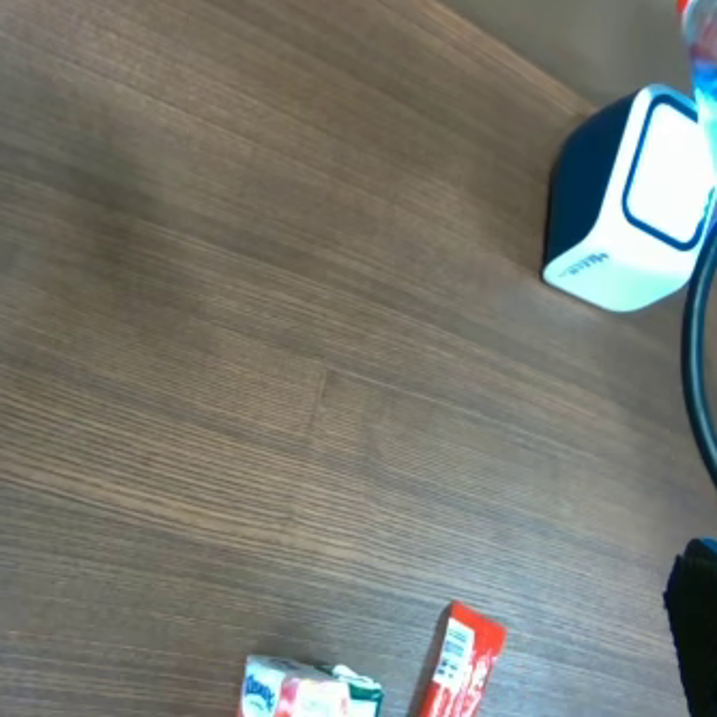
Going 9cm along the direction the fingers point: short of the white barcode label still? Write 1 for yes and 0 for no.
1
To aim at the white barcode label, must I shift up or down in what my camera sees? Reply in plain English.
Down, in the image.
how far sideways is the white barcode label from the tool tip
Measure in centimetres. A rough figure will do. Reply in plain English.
7cm right to line up with the white barcode label.
